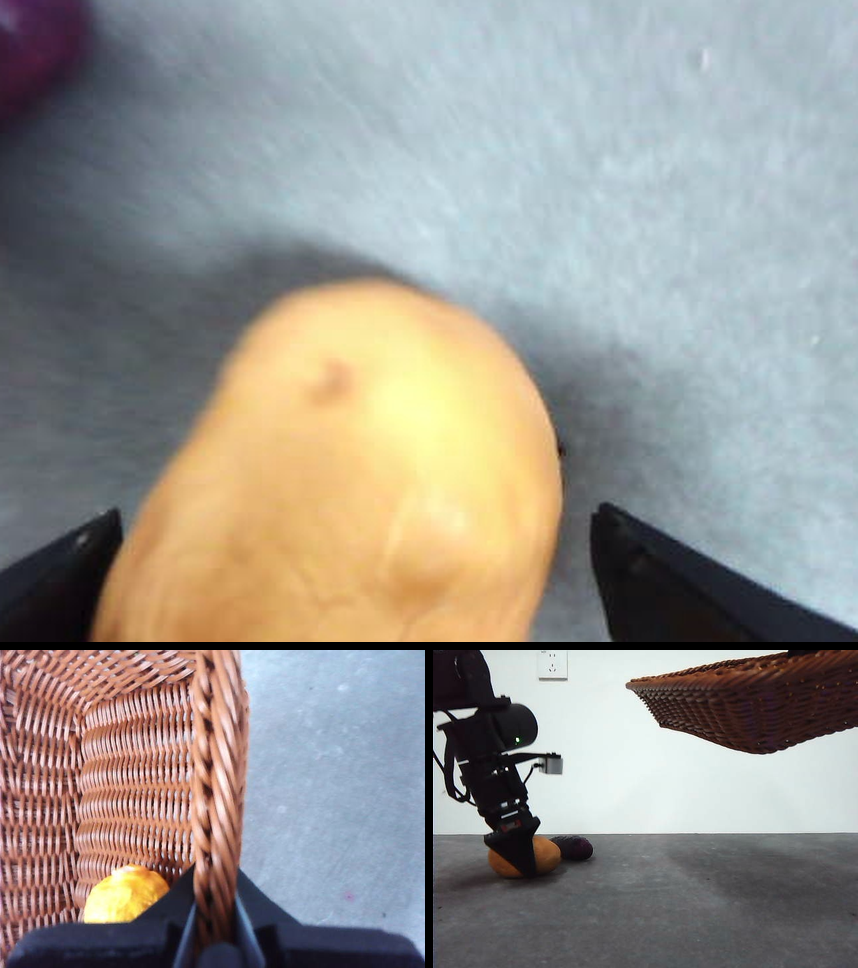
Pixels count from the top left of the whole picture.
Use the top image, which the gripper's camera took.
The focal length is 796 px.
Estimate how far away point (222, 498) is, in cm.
9.9
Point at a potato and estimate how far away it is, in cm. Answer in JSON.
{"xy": [330, 546], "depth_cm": 9.5}
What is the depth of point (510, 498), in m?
0.104
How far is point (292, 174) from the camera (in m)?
0.155
